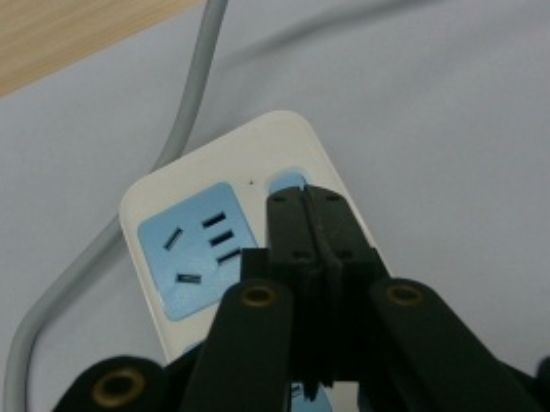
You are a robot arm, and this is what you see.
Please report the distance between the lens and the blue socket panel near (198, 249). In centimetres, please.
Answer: ~13.9 centimetres
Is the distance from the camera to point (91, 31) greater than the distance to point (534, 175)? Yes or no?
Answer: Yes
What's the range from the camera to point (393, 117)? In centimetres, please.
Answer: ~16.8 centimetres
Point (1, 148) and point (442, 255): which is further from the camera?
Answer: Point (1, 148)
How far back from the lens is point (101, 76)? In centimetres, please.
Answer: ~20.3 centimetres
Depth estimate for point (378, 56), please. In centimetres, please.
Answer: ~17.6 centimetres
